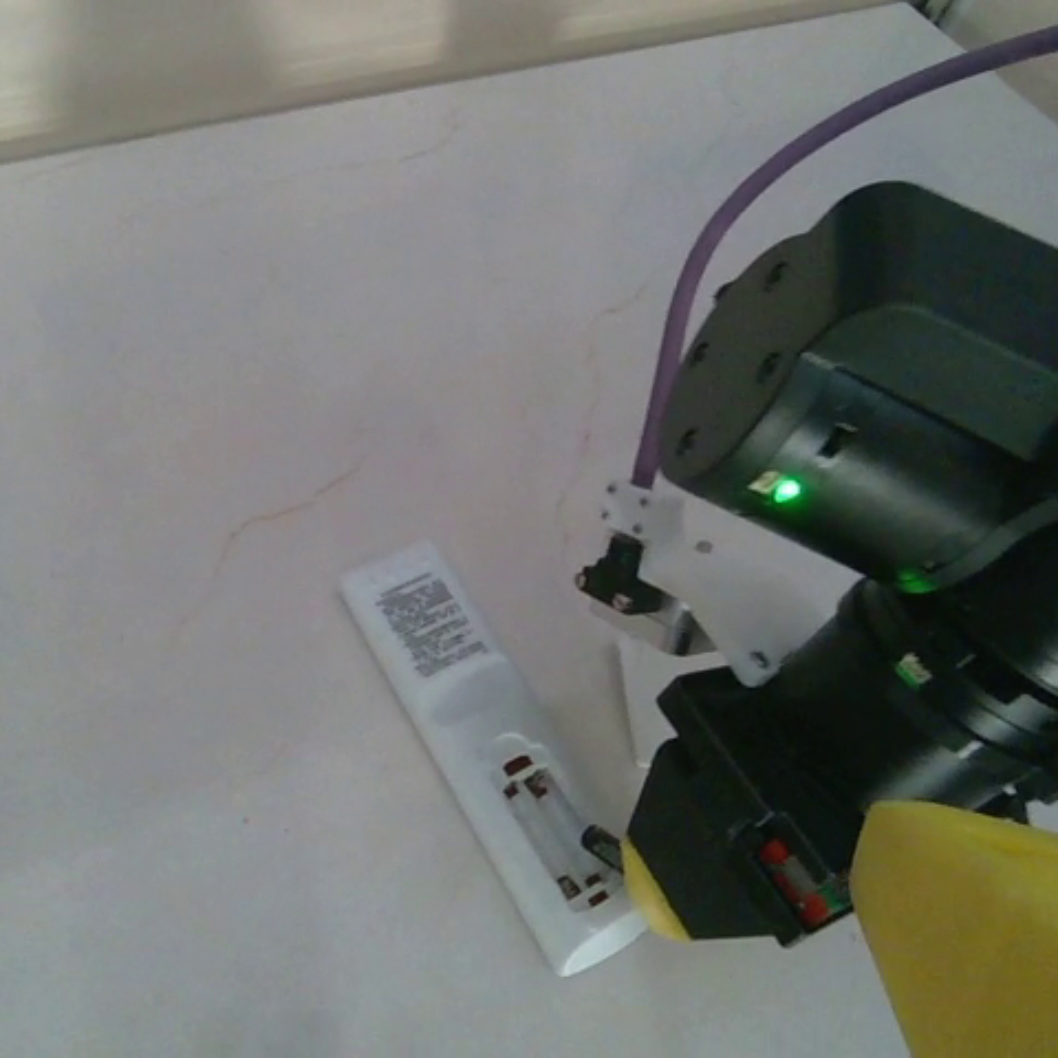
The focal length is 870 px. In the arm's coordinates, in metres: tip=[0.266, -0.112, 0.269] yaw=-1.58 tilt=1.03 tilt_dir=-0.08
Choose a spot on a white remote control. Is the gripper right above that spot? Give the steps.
White remote control: at (459, 695)
Where the gripper would land: (341, 1017)
Offset right in the image ≈ 0.044 m
Offset up in the image ≈ 0.116 m
Image right, in the arm's axes = (cos(yaw), sin(yaw)) = (cos(-1.58), sin(-1.58)) = (-0.009, -1.000)
Image up, in the arm's axes = (-sin(yaw), cos(yaw)) = (1.000, -0.009)
Move = offset right * image right + offset up * image up = 0.044 * (-0.009, -1.000) + 0.116 * (1.000, -0.009) = (0.116, -0.045) m
New position = tip + move = (0.266, -0.112) + (0.116, -0.045) = (0.382, -0.157) m
Length of the move = sqrt(0.116^2 + (-0.045)^2) = 0.124 m
Lined up (within 0.02 m)? 0.124 >= 0.02, so no
